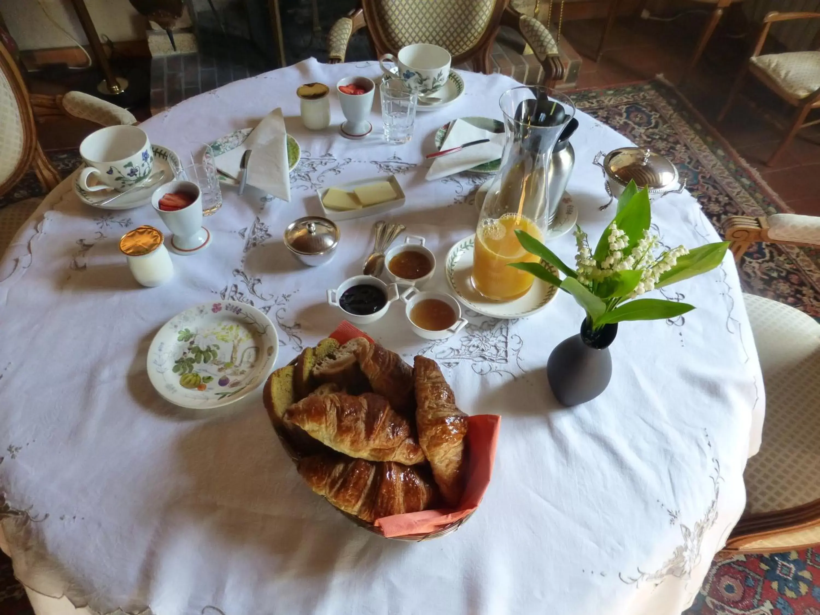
Distance, the floral patterned plate located at x=211, y=355 to the teacup saucer located at x=480, y=302 in m? Just the number.
0.345

How far is the orange napkin in basket located at x=475, y=468 from the glass carafe of orange juice located at x=518, y=189 in m? Just the number.
0.378

Who is nearer to the camera, the orange napkin in basket located at x=475, y=468 or the teacup saucer located at x=480, y=302?
orange napkin in basket

